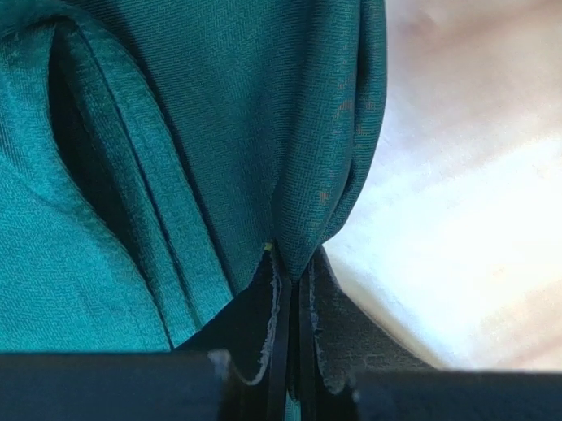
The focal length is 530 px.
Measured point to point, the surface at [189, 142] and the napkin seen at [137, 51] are 2.5cm apart.
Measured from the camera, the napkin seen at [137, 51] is 12.3cm away.
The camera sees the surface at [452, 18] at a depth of 13.5cm.
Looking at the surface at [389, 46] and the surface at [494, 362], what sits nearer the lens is the surface at [389, 46].
